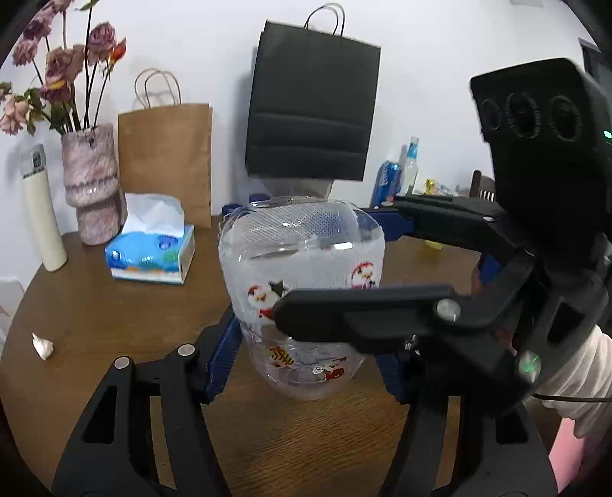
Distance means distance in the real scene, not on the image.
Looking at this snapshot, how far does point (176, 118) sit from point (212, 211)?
0.797 ft

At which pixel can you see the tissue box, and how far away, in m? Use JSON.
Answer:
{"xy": [152, 254], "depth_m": 0.281}

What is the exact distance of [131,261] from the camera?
0.271 meters

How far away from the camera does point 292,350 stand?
89 mm

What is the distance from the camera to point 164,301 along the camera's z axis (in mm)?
276

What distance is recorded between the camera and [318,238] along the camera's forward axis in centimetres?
9.2

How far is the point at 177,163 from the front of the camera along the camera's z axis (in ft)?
1.280

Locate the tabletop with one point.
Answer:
[96,314]

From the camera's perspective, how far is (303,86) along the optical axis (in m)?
0.363

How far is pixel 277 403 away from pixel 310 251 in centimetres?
19.0

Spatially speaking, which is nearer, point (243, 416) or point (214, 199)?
point (243, 416)

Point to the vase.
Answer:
[91, 184]

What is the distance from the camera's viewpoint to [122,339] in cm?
20.5

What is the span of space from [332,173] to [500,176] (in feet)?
1.286

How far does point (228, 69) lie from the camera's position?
37.8cm

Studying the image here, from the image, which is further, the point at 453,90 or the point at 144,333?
the point at 453,90

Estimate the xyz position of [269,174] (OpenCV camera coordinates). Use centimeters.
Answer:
(-6.7, -13.1, 43.5)

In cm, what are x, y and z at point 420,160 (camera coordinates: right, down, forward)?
(41.2, -29.2, 72.5)

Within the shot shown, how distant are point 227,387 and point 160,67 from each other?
1.843 feet

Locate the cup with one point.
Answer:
[312,271]
